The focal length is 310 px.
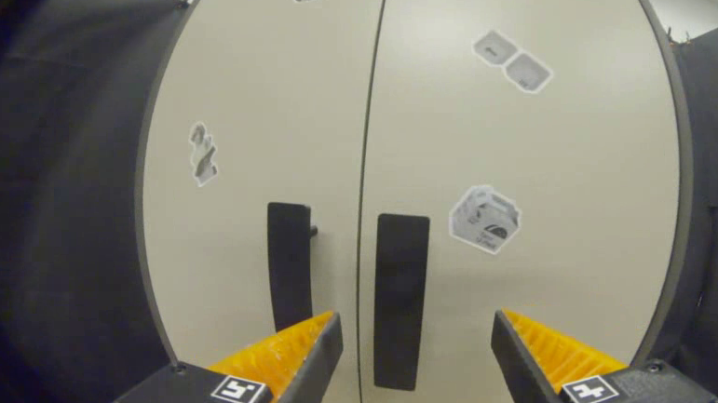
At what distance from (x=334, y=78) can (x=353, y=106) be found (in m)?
0.033

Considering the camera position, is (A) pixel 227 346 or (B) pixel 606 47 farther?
(A) pixel 227 346

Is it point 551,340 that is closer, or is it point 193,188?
point 551,340

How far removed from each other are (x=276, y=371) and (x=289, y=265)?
0.101m

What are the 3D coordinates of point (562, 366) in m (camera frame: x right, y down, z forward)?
(0.070, 0.070, 0.074)

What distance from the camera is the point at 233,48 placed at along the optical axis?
9.45 inches

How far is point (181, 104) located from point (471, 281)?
0.323m

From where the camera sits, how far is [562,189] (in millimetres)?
168

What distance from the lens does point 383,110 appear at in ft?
0.666

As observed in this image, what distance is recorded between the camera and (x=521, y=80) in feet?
0.568

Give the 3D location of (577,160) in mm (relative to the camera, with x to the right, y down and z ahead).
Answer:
(149, -33, 163)

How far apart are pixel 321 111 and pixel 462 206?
0.130 m

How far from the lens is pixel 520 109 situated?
0.572 feet

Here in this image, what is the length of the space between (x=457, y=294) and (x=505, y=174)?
101 mm

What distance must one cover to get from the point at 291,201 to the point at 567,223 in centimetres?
20.2

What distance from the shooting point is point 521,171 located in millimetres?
176

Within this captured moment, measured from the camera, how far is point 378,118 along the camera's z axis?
0.669 ft

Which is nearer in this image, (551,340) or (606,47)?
(551,340)

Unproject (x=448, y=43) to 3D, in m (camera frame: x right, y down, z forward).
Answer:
(0.061, -0.136, 0.188)

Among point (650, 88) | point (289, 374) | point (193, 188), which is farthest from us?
point (193, 188)

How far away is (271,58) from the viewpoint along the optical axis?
0.228m

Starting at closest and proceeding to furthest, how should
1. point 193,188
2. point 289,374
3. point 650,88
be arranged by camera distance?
point 289,374
point 650,88
point 193,188

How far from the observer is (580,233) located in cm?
16.4
